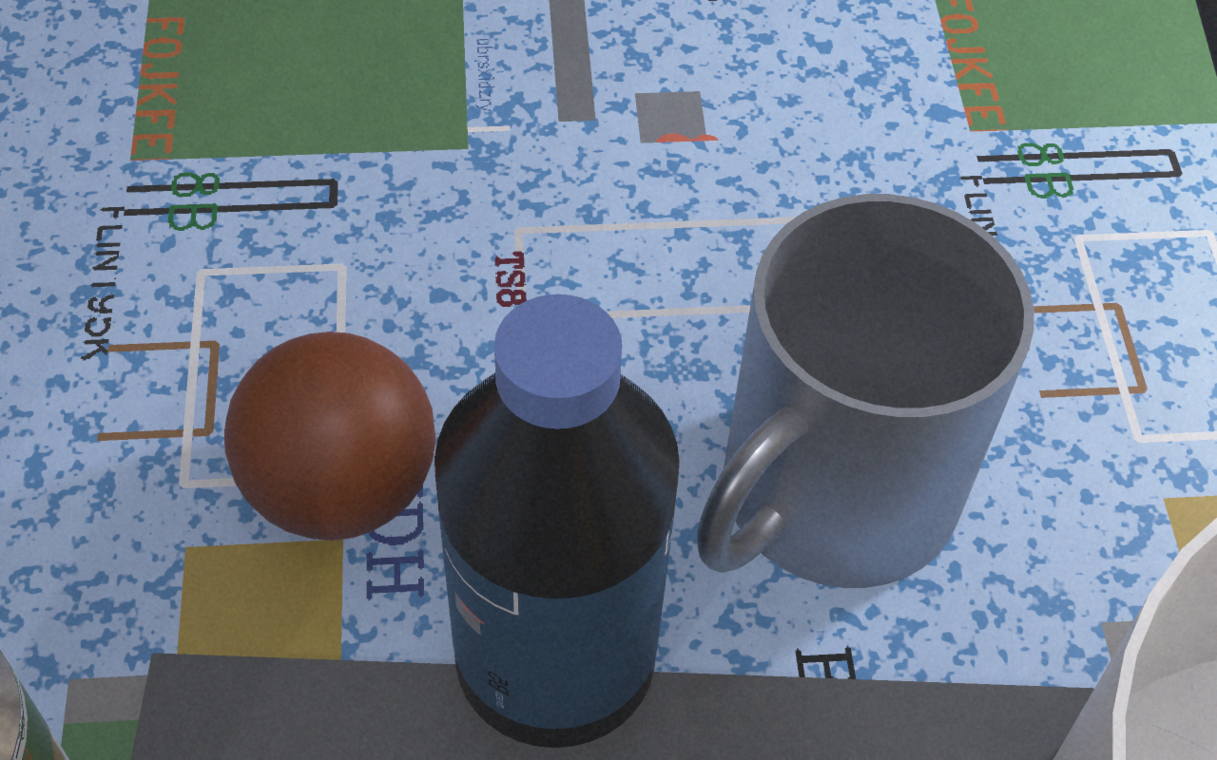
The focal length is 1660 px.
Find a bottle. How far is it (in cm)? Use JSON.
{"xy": [556, 527], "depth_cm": 40.7}
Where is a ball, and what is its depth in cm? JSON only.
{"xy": [329, 435], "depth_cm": 49.9}
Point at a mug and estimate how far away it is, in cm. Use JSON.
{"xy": [875, 340], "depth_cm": 56.2}
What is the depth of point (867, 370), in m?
0.576
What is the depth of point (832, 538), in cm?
51.9
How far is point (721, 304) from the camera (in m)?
0.609
